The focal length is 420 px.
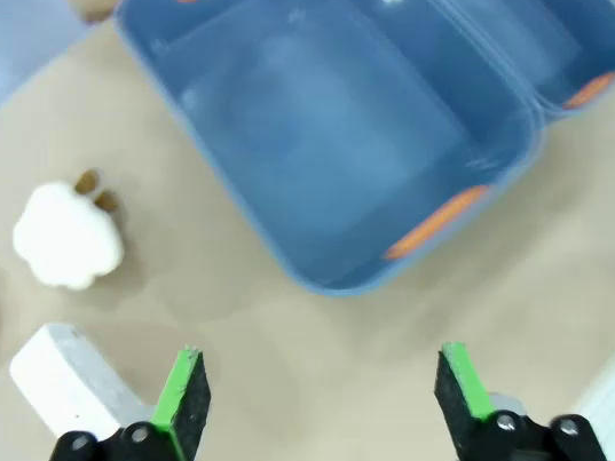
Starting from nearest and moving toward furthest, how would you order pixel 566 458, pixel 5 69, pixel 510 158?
pixel 566 458 → pixel 510 158 → pixel 5 69

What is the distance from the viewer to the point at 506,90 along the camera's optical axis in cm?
25.8

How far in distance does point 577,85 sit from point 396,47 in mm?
205

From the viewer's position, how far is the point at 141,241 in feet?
1.053

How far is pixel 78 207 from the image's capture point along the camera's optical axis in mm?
287

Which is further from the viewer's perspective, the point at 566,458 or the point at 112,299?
the point at 112,299

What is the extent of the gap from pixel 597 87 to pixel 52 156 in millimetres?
481

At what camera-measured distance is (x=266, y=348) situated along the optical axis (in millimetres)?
313

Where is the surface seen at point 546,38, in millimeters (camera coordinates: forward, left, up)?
(368, -259, 214)

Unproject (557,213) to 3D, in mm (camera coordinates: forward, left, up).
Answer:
(345, -236, 18)

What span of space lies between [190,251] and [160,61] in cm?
17.5

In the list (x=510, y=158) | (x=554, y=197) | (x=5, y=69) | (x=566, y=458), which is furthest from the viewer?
(x=5, y=69)

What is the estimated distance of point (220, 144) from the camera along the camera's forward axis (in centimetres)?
33.3

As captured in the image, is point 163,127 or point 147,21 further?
point 163,127

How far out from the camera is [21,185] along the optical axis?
0.324m

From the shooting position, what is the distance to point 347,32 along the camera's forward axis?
1.172ft

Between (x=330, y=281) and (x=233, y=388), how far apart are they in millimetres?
114

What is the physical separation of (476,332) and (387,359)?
0.082 meters

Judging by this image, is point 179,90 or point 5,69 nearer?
point 179,90

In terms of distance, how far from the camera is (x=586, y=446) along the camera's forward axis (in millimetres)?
74

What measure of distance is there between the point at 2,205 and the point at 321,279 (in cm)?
30.7

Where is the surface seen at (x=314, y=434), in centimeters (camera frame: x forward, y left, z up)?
(30.4, -0.4, -16.2)

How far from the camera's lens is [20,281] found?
12.17 inches
